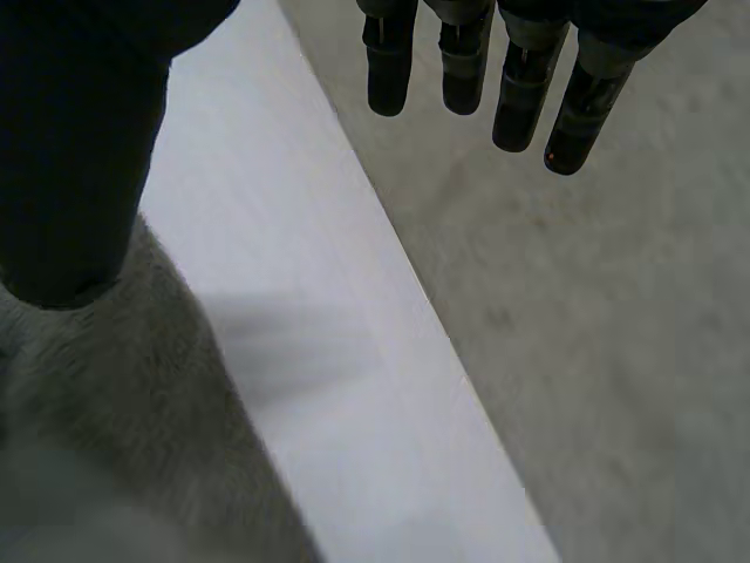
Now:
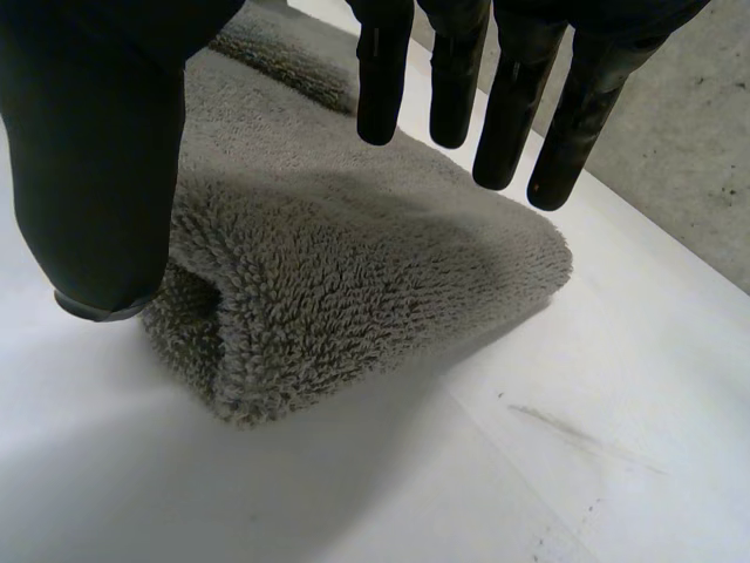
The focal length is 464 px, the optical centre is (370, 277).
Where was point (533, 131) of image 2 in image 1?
[371, 190]
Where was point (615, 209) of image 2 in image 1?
[395, 297]
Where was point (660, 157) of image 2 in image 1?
[463, 261]
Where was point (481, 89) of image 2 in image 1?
[342, 127]
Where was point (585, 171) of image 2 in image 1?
[398, 247]
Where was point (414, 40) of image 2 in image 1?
[301, 50]
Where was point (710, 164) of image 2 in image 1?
[498, 285]
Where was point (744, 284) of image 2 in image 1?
[488, 403]
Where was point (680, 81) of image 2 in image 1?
[499, 199]
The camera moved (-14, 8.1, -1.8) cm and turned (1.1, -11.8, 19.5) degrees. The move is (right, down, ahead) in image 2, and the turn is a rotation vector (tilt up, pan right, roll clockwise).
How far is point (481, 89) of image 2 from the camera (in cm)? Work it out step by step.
In image 1: (342, 127)
Lens distortion: small
Without the rotation = (342, 127) rotated by (-1.1, 11.8, -19.5) degrees = (389, 139)
Disparity in x = 389 - 481 = -92 px
Pixels from centre = 389 - 370 = 19 px
Depth = (focal length · move right - pixels from centre · move ahead) / disparity = (464 · (-14) - 19 · (-1.8)) / (-92) = (-6496 - (-34.2)) / (-92) = -6461.8 / (-92) = 70.2 cm
